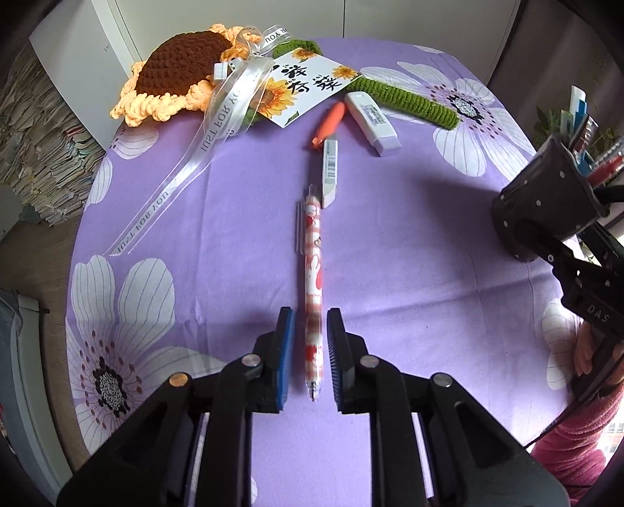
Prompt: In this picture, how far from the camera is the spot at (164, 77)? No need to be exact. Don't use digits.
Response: One hundred sixty-five millimetres.

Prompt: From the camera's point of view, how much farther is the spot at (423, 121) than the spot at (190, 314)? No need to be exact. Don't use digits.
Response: Fifty-eight millimetres.

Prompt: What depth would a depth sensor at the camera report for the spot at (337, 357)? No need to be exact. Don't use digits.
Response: Eighty-three millimetres.

